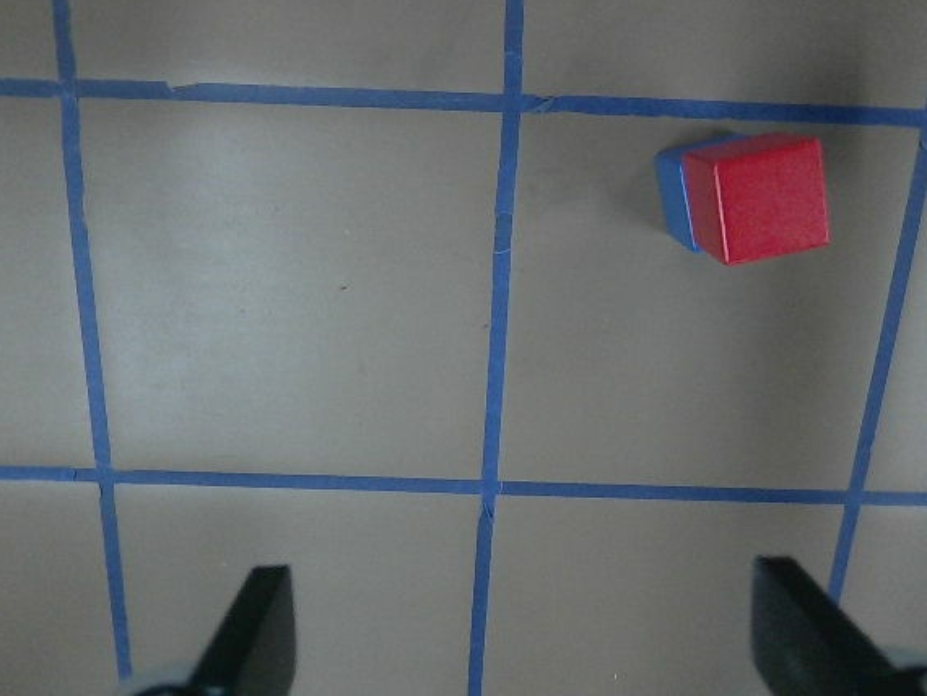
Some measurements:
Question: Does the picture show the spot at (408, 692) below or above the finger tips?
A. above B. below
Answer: B.

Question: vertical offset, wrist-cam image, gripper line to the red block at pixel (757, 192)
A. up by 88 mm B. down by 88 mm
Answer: A.

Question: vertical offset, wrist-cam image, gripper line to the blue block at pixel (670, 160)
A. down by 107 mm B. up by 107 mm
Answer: B.

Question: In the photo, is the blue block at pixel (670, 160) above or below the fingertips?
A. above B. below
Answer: A.

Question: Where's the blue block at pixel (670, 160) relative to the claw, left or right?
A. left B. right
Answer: B.

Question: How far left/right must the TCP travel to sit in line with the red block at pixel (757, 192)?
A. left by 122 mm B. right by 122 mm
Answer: B.

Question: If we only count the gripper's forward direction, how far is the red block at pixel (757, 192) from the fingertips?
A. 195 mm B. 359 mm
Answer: A.

